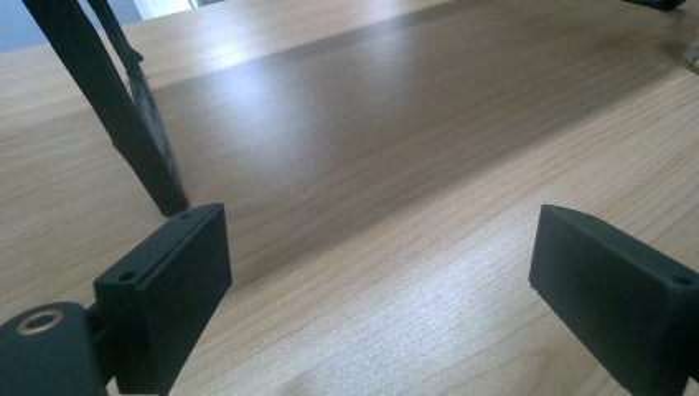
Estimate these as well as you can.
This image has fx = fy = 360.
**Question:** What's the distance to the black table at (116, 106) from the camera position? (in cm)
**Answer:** 14.1 centimeters.

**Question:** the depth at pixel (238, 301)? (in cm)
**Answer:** 15.2 centimeters.

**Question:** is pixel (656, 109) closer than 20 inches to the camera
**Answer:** Yes.

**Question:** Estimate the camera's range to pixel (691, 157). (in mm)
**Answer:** 190 millimeters.

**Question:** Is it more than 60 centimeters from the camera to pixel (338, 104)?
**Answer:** No.

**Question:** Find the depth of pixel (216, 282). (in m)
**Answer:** 0.088 meters.

